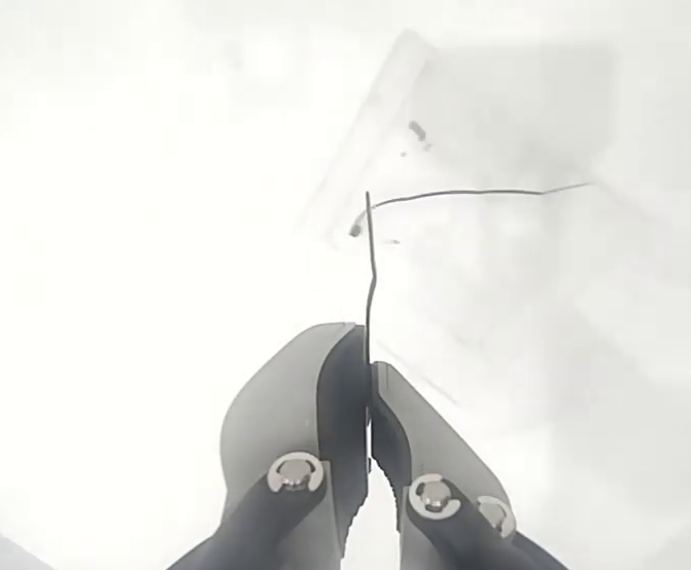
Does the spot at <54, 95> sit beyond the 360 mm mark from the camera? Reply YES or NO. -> NO
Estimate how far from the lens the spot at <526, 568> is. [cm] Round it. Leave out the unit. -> 7
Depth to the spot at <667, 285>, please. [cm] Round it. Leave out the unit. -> 19
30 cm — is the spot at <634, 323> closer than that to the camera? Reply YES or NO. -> YES
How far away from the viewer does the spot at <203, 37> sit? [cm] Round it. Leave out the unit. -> 22
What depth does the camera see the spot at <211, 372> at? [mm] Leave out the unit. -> 278
